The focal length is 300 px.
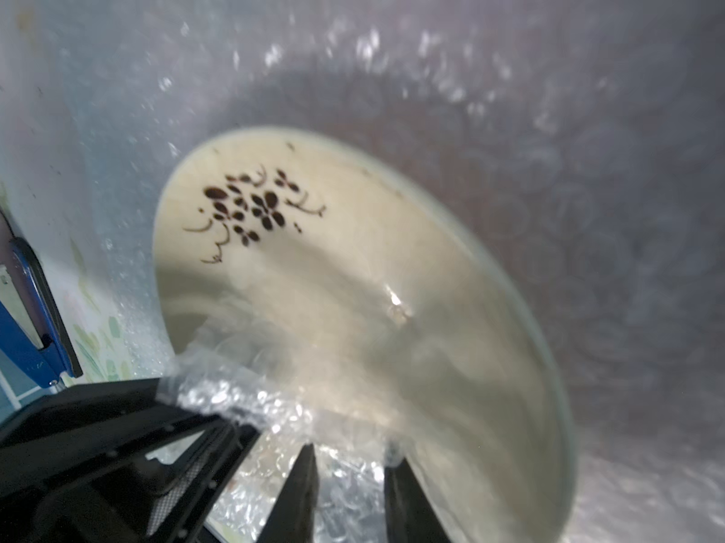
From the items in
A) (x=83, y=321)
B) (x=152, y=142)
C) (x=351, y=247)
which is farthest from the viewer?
(x=83, y=321)

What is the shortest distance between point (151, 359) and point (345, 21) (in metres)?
0.229

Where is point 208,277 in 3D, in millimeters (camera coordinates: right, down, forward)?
(-62, 2, 117)

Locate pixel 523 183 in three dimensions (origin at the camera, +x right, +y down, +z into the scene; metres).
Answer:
(0.034, -0.017, 0.068)

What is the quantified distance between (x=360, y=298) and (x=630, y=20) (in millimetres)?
75

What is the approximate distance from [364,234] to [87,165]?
0.170 m

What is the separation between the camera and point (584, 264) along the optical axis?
0.224 ft

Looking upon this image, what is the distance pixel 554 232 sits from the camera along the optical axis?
69mm

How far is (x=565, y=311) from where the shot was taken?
73 mm

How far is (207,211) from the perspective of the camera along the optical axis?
0.330 ft

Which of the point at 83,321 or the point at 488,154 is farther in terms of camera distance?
the point at 83,321

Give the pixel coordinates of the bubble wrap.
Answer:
(242,399)

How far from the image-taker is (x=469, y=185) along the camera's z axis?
7.3cm

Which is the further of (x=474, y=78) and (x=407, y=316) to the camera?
(x=407, y=316)

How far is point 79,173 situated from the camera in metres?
0.160

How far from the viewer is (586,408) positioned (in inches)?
3.07

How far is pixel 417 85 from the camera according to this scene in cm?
7.1

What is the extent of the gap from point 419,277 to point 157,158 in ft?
0.389
